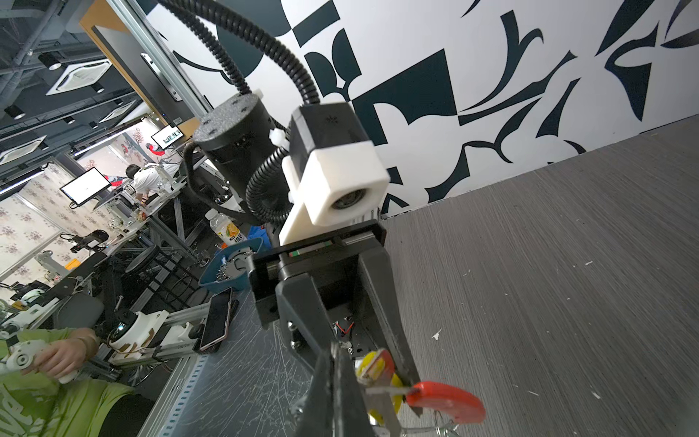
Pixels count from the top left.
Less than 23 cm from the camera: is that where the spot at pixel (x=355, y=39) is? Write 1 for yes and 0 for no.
0
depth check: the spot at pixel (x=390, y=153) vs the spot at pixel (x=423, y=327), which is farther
the spot at pixel (x=390, y=153)
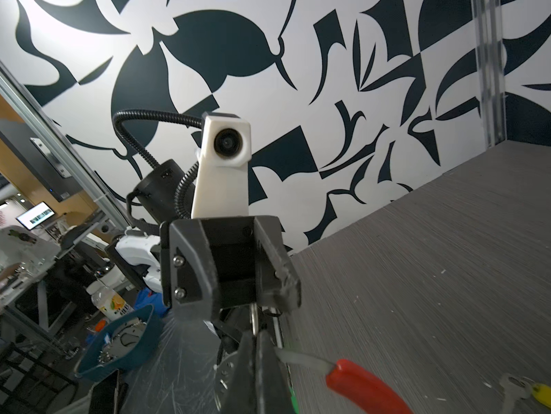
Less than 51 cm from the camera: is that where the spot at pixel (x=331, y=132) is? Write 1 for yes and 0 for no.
0
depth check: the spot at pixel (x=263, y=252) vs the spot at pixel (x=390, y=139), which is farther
the spot at pixel (x=390, y=139)
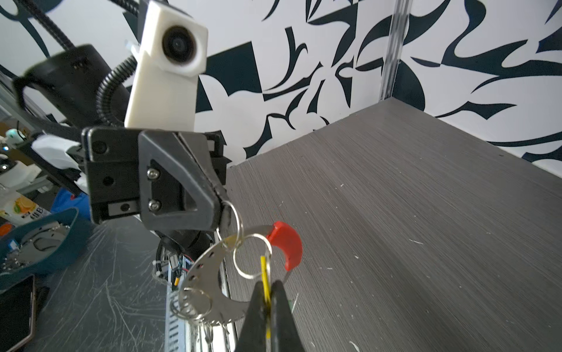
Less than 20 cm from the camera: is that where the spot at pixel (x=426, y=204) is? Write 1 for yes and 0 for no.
0
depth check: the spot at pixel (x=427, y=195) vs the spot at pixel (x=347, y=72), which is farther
the spot at pixel (x=347, y=72)
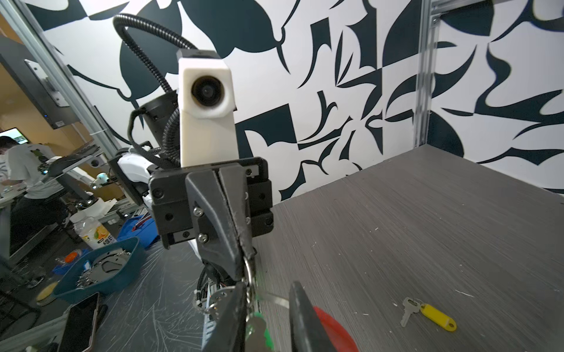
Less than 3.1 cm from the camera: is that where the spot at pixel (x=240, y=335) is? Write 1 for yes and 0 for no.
0
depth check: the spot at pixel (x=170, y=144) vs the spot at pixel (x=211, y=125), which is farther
the spot at pixel (x=170, y=144)
